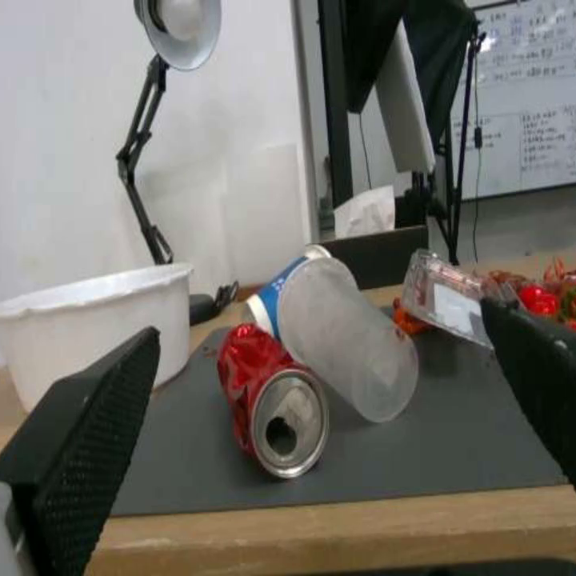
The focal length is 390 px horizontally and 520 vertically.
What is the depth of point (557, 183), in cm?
238.6
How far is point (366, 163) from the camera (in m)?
2.524
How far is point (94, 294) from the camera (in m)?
0.552
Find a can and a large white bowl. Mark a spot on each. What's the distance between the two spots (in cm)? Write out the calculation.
Can: at (276, 397), depth ~ 24.8 cm
Large white bowl: at (52, 330), depth ~ 36.3 cm
Difference in the image plane ~ 21.2 cm
Depth difference = 36.3 - 24.8 = 11.5 cm
Straight-line distance = sqrt(difference in the image plane**2 + depth difference**2) = sqrt(21.2**2 + 11.5**2) = 24.1 cm
